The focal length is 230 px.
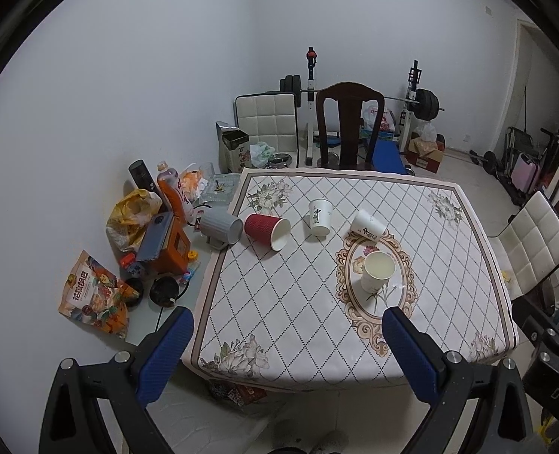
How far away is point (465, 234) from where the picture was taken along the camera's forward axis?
586 millimetres

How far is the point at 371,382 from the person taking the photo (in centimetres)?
37.9

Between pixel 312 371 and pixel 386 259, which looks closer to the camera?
pixel 312 371

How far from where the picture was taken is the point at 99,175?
458 millimetres

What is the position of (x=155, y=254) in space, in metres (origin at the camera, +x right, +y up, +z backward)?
(-0.294, -0.062, -0.487)

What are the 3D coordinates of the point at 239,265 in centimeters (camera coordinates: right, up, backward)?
(-10.5, -10.1, -59.6)

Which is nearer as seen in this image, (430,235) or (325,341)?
(325,341)

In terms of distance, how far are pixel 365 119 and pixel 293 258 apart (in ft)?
6.45

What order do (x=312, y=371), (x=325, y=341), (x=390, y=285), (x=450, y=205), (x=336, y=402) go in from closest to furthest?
(x=312, y=371) < (x=325, y=341) < (x=390, y=285) < (x=450, y=205) < (x=336, y=402)

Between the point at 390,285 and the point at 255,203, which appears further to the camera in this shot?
the point at 255,203

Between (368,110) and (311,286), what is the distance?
2049mm

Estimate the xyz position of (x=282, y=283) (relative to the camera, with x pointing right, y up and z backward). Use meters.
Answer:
(0.007, -0.138, -0.551)

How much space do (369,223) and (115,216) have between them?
0.68m

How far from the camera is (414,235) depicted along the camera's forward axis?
1.988 ft

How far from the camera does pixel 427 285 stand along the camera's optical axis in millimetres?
495

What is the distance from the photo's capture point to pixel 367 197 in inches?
28.64

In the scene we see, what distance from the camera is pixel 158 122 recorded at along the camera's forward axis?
0.68m

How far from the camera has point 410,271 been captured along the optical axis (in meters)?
0.53

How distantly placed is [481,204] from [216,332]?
2507mm

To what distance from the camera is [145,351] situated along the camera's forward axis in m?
0.07

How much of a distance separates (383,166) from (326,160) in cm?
58.9

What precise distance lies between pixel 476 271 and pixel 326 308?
49.1cm

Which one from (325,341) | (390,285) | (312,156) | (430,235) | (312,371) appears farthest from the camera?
(312,156)
